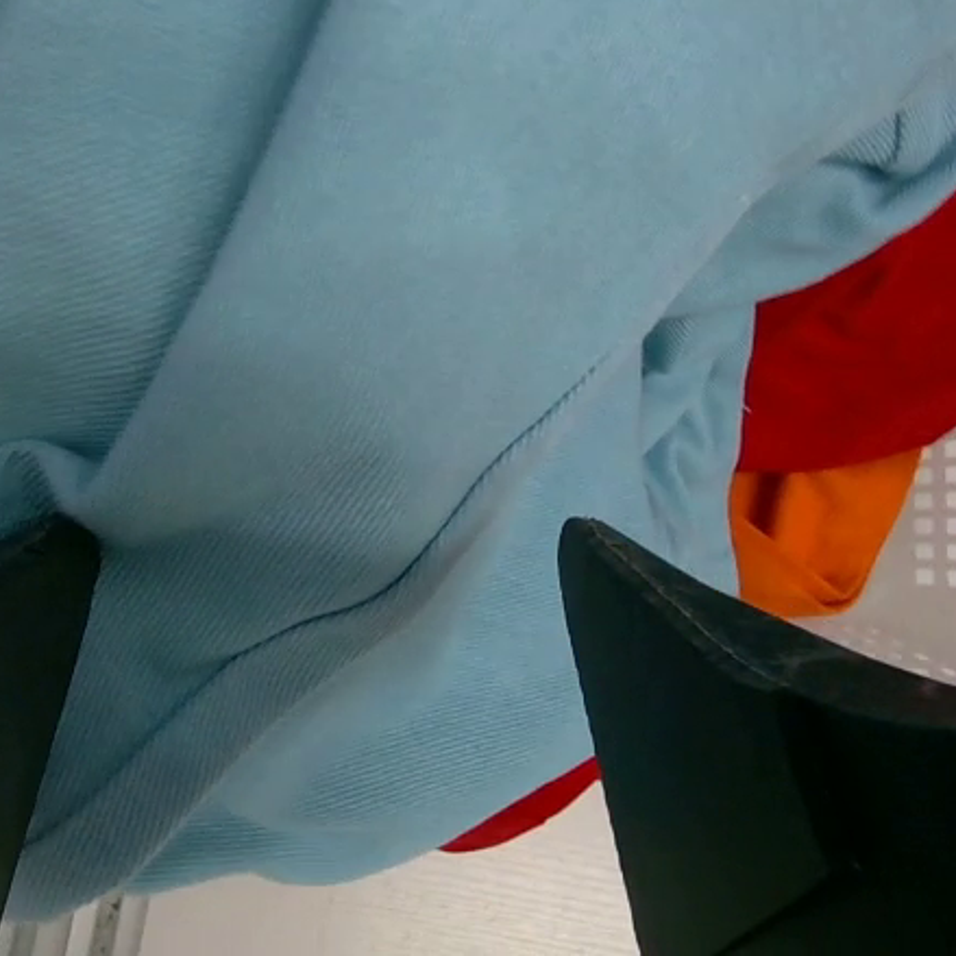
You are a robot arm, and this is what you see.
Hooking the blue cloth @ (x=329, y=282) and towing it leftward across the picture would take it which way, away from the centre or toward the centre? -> away from the centre
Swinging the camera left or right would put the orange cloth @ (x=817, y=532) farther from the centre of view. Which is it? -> left
